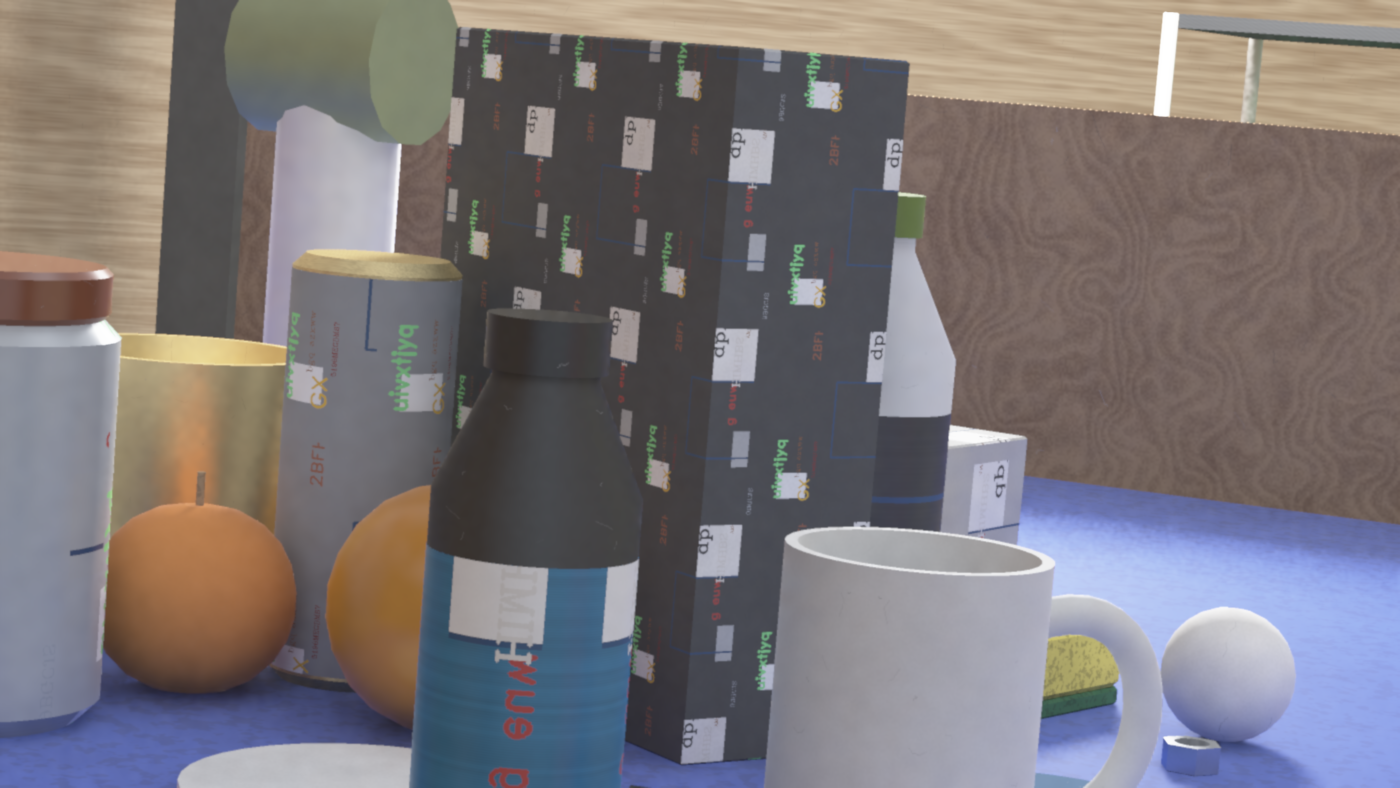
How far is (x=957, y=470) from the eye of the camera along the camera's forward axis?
1.079m

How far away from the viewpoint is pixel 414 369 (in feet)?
3.012

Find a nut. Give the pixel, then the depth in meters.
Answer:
(1190, 755), 0.907 meters

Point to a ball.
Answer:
(1227, 674)

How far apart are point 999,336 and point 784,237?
0.734m

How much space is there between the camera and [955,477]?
1.078 m

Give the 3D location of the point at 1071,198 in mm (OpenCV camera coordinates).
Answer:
(194, -102, 1563)

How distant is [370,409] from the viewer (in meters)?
0.915

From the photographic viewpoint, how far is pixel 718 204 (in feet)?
2.794

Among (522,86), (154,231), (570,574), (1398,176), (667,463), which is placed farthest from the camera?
(154,231)

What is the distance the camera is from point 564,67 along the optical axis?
92.1cm

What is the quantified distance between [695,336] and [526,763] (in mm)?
196

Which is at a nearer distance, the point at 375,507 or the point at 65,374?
the point at 65,374

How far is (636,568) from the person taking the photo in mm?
714

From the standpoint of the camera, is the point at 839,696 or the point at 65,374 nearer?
the point at 839,696

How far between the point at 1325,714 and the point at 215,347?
40.0 centimetres

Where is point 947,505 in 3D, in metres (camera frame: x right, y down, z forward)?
(0.089, 0.040, 1.076)

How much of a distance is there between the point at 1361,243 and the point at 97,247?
2.496m

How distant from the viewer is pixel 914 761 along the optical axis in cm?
70.1
